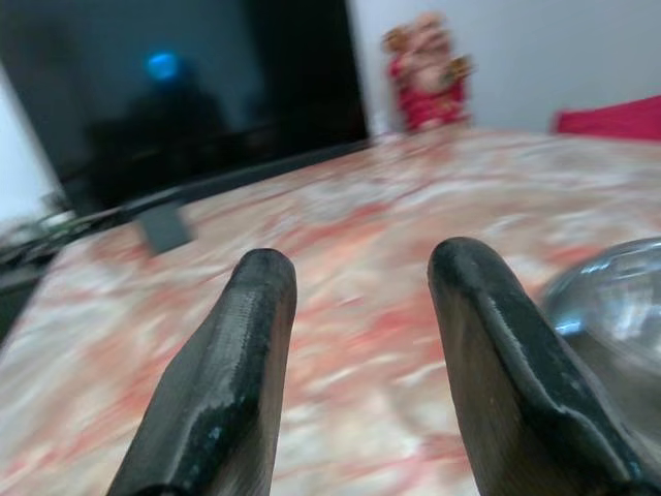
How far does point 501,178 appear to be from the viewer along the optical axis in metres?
0.607

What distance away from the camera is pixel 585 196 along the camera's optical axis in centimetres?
49.3

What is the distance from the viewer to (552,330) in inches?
2.59

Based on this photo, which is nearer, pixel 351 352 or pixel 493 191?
pixel 351 352

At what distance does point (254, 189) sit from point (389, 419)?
2.155ft

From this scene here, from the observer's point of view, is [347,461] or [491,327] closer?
[491,327]

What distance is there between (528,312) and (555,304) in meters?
0.226

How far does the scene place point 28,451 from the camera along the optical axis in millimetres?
291

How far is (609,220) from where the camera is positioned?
42.7cm

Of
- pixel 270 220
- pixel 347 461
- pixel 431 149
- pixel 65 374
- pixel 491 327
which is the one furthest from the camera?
pixel 431 149

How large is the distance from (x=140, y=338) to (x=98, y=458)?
0.455 feet

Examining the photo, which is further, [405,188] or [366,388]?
[405,188]

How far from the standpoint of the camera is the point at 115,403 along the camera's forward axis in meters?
0.318

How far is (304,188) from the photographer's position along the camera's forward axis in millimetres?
773

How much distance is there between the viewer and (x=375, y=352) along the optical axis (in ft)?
1.021

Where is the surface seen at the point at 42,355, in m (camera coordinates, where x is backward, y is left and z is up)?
(-0.406, 0.284, -0.107)

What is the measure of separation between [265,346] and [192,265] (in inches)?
19.74

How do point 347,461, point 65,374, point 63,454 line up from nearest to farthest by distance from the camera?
1. point 347,461
2. point 63,454
3. point 65,374

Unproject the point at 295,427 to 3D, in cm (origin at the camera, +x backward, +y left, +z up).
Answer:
(-26.2, 2.3, -11.3)

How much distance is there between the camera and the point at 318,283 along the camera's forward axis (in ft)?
1.397

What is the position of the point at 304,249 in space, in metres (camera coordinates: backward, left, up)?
(-0.510, 0.035, -0.003)

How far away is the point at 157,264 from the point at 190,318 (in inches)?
7.46

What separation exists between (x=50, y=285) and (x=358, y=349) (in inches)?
19.22
